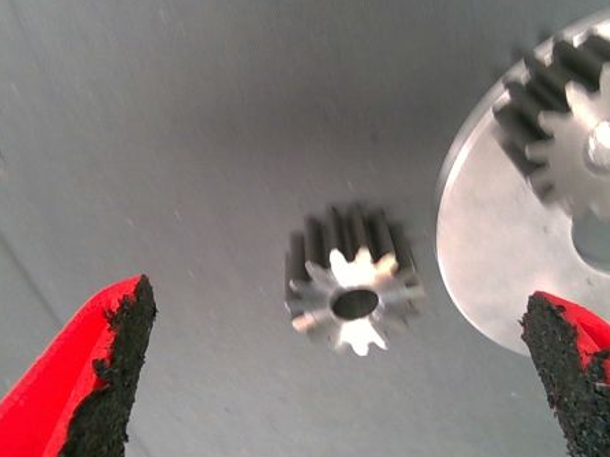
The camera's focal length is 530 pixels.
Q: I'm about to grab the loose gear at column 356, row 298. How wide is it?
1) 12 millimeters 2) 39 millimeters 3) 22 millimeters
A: 2) 39 millimeters
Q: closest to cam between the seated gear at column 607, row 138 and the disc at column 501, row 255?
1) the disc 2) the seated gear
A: 2) the seated gear
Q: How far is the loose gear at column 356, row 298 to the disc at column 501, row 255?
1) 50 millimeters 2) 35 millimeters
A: 1) 50 millimeters
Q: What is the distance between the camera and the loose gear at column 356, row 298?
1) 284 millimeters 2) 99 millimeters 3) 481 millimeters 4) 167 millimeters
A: 4) 167 millimeters
